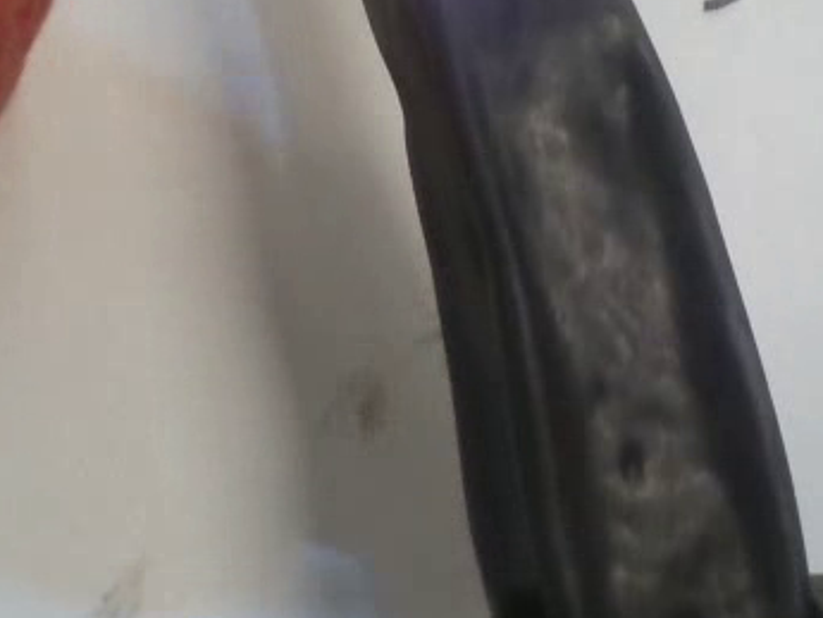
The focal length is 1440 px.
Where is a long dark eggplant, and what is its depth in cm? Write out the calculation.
Pixel: (621, 449)
Edges: (445, 338), (731, 274)
Size in pixels = sqrt((731 - 445)**2 + (338 - 274)**2) = 293 px
Actual size ~ 3.5 cm
Distance = focal length * actual size / size in pixels = 1440 * 3.5 / 293 = 17.2 cm
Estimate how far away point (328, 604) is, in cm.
24.1
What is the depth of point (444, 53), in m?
0.167
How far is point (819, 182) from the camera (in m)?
0.275
